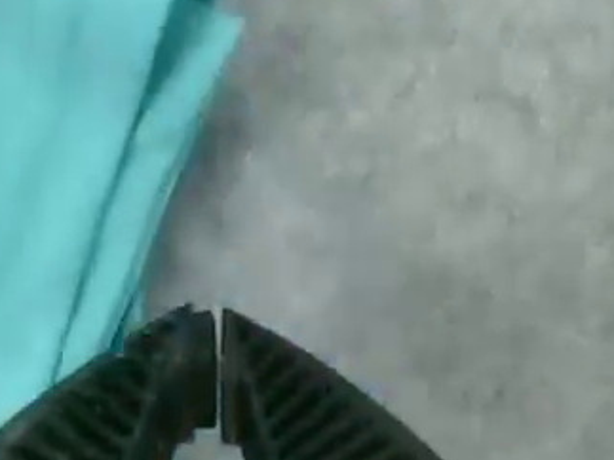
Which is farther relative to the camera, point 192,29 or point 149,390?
point 192,29

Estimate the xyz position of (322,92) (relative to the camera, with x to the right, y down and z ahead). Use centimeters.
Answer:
(0.3, -2.6, 16.3)

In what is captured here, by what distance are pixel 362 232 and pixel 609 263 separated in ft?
0.171

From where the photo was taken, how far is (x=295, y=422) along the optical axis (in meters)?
0.107

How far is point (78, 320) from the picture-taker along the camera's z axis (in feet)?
0.493

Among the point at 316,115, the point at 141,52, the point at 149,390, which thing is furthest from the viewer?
the point at 316,115

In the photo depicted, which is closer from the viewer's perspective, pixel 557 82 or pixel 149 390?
pixel 149 390

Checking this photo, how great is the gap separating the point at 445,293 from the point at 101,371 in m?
0.083

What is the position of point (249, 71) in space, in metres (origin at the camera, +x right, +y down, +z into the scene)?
(-0.011, -0.030, 0.160)

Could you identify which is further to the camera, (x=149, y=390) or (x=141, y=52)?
(x=141, y=52)

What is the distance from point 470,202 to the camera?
17.2 cm

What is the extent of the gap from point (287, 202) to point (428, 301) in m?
0.036

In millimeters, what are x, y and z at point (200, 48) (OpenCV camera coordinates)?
(-18, -31, 146)

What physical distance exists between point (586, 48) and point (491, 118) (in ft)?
0.074

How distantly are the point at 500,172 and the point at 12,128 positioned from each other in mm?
93

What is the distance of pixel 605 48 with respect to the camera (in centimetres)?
17.1

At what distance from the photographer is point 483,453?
7.26 inches

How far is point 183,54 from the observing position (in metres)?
0.145

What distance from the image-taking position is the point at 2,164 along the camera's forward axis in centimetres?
14.5

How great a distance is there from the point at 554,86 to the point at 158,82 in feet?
0.254

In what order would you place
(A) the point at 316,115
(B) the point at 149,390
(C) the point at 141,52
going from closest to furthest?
(B) the point at 149,390
(C) the point at 141,52
(A) the point at 316,115

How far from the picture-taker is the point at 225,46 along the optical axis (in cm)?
14.7

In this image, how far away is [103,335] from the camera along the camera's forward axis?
15.2 centimetres
